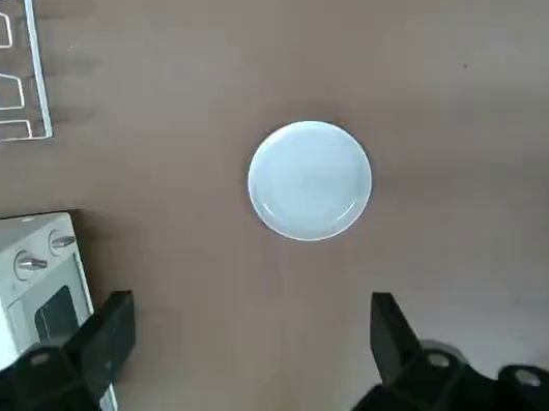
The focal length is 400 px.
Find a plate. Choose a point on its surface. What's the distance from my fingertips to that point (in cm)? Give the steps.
Where the fingertips would meet: pixel (255, 298), depth ≈ 15.6 cm
Plate: pixel (310, 170), depth ≈ 61.7 cm
Ahead = object depth − fingertip depth = 61.7 − 15.6 = 46.1 cm
Right of the fingertips ≈ 6.0 cm
Down from the fingertips ≈ -4.8 cm
Total distance = √(ahead² + right² + down²) = √(46.1² + 6.0² + (-4.8)²) = 46.7 cm
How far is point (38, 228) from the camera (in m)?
0.543
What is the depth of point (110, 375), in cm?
11.9
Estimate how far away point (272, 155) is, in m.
0.611
